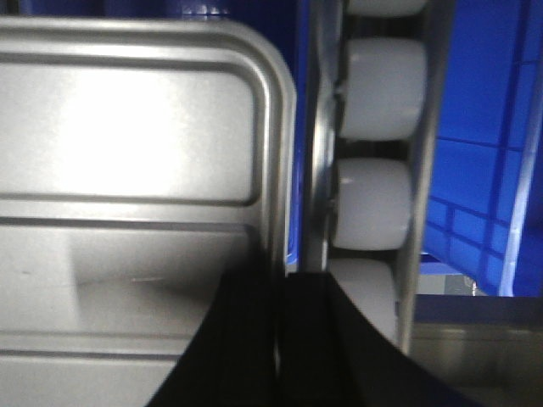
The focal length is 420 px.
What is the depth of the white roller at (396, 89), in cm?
12.8
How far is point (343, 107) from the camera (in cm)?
13.1
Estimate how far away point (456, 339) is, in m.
0.19
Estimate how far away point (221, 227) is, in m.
0.12
